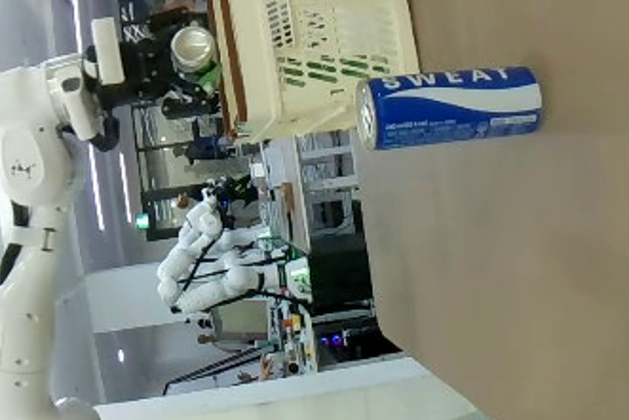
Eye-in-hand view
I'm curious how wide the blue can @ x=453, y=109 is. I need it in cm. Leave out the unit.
4.9
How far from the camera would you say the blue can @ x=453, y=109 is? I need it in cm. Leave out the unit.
45.9
